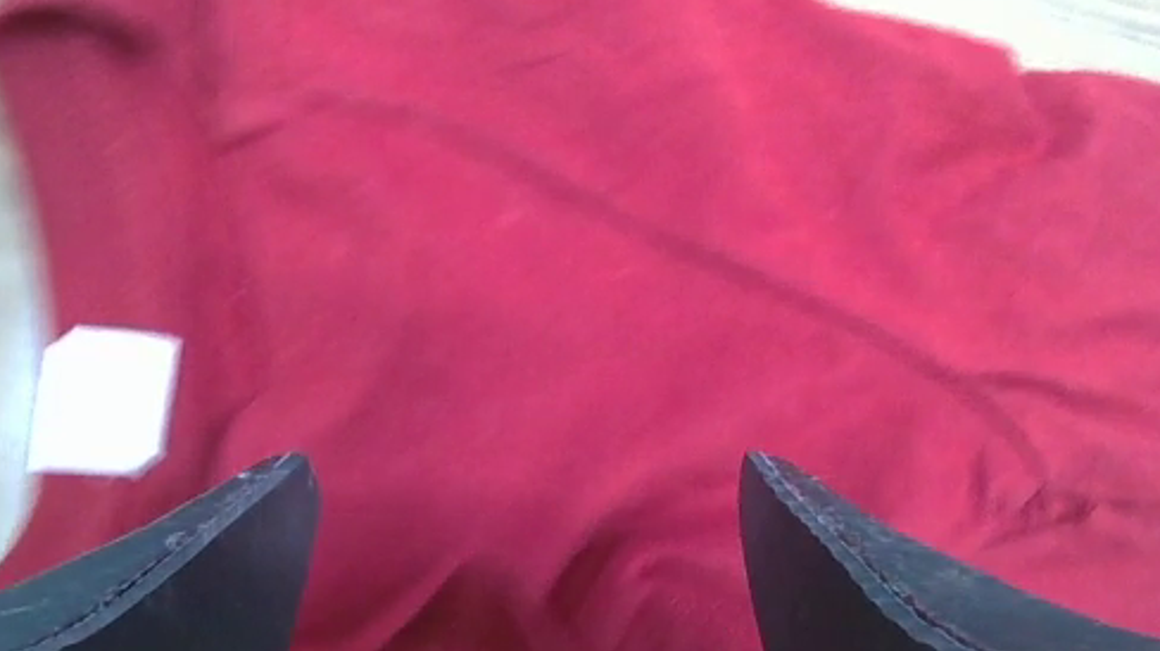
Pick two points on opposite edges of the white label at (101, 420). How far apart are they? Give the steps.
Real size ≈ 3.0 cm
Endpoints: (95, 476), (112, 329)
Size in pixels = √((112 - 95)² + (476 - 329)²) = 148 px
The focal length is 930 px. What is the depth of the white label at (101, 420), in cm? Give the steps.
Distance = focal length · real size / size in pixels = 930 · 3.0 / 148 = 18.9 cm
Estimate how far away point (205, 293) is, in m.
0.205
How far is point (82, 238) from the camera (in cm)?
20.1
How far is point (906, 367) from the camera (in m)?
0.237
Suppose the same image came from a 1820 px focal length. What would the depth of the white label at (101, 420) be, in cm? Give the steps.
Distance = focal length · real size / size in pixels = 1820 · 3.0 / 148 = 36.9 cm
